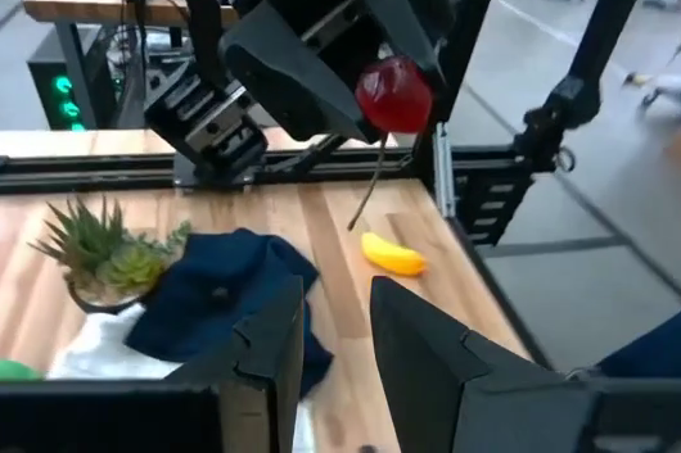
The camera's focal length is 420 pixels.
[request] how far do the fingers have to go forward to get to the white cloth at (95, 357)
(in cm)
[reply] 25.0 cm
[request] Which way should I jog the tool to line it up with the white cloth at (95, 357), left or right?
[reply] Left
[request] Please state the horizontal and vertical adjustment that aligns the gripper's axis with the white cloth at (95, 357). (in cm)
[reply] Left: 22.4 cm, down: 21.3 cm
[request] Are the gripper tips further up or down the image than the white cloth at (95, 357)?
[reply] Up
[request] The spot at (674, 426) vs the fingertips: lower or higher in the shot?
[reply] Lower
